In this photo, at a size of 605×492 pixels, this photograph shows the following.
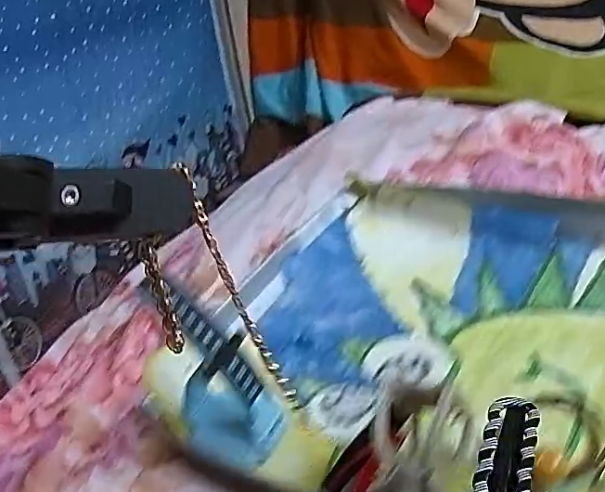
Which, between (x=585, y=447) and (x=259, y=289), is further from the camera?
(x=259, y=289)

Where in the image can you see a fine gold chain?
(224, 271)

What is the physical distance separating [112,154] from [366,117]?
52.3cm

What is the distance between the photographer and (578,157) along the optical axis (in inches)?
22.42

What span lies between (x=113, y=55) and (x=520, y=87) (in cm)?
80.0

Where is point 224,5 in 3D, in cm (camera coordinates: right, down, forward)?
(-23.5, -61.5, 137.0)

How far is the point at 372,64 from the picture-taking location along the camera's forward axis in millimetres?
1279

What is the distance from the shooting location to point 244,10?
1.43m

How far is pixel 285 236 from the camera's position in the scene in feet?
1.54

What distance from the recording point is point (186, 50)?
3.974 feet

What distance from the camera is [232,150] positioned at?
139.4 cm

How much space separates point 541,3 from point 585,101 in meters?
0.34

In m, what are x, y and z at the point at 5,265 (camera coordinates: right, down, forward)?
(-0.502, 0.002, 0.863)

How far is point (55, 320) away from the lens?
957 millimetres

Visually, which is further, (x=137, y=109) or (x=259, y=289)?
(x=137, y=109)

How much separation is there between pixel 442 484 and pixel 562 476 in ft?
0.17

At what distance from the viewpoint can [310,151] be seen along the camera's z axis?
2.223 ft

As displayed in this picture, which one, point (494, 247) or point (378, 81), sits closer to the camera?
point (494, 247)
